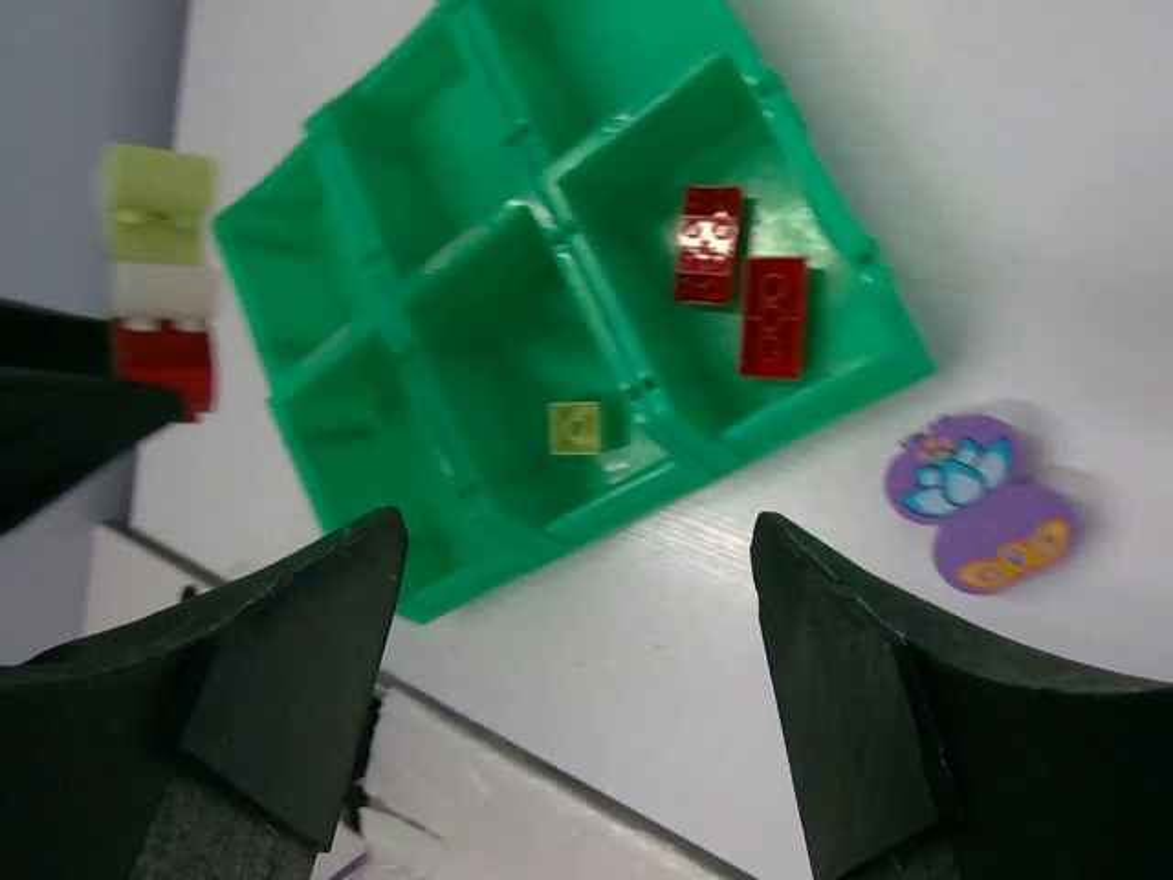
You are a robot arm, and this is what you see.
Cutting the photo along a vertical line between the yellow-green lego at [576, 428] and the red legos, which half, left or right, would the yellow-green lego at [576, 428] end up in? left
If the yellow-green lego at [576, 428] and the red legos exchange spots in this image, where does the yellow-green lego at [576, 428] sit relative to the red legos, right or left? right
